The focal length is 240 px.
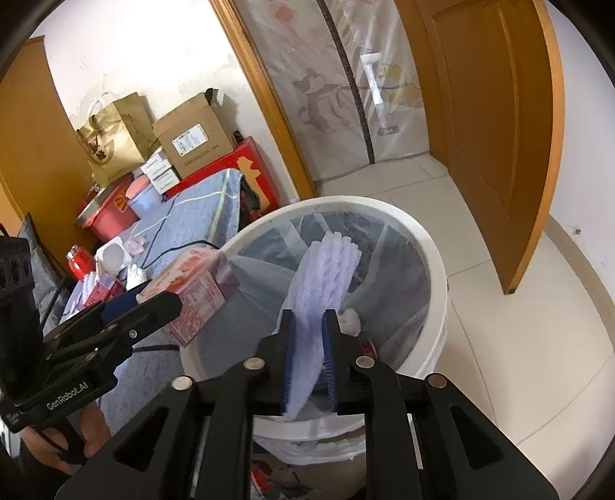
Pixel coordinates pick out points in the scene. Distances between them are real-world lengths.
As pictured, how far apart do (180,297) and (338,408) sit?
0.121m

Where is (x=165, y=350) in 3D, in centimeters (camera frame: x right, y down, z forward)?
(-14.0, 9.1, 19.3)

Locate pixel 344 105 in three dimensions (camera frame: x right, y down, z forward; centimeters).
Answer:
(20.5, -81.4, 105.7)

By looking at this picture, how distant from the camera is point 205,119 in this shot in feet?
2.237

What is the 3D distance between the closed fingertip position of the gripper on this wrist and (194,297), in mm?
80

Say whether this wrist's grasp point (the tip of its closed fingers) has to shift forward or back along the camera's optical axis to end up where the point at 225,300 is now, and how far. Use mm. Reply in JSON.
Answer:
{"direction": "forward", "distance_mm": 40}

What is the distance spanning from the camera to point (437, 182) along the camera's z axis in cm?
104.3

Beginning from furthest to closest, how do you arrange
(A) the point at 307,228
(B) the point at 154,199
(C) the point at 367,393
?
(B) the point at 154,199 → (A) the point at 307,228 → (C) the point at 367,393

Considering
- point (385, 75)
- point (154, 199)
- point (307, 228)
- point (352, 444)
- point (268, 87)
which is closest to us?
point (352, 444)

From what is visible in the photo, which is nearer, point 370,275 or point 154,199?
point 370,275

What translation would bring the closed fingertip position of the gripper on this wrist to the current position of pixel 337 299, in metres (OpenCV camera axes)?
(0.018, -0.012, 0.007)

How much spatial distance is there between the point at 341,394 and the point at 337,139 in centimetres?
135.3

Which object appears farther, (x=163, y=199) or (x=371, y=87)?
(x=371, y=87)

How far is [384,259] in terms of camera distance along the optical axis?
25.0 cm

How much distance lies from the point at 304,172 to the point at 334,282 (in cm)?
99.2

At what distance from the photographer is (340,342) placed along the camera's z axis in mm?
91

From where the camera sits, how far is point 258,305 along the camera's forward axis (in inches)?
11.49

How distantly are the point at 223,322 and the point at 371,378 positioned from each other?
21.0 centimetres

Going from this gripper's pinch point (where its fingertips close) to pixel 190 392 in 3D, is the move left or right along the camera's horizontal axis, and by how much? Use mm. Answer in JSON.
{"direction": "left", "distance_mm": 38}

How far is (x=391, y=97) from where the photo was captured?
1016 millimetres

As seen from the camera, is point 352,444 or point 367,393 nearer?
point 367,393

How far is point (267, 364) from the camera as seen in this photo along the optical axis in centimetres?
7.9

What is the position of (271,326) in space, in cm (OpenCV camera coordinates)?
(-4.3, 8.7, 29.3)

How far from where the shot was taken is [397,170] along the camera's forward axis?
4.016ft

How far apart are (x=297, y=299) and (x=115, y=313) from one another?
0.149 metres

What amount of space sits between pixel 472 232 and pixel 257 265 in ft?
2.865

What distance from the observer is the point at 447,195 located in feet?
3.123
